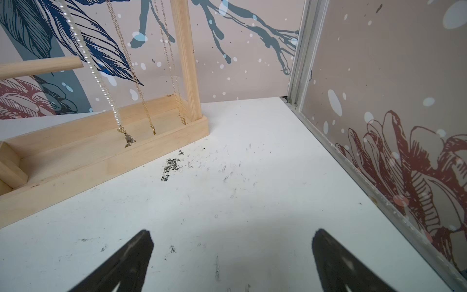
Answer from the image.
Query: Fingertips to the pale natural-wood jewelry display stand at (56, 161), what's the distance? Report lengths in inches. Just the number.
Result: 14.2
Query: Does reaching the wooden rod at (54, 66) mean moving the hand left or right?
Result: left
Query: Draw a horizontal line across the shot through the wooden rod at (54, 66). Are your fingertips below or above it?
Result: below
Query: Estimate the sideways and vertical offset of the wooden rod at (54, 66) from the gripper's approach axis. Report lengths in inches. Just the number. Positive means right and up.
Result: -9.1, 3.1
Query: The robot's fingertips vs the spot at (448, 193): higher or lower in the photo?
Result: lower
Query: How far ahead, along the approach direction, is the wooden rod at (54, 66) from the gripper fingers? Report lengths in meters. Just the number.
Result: 0.166
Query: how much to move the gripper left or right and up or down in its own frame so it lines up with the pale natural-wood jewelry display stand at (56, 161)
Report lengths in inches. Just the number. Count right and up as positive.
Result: -12.1, -2.5
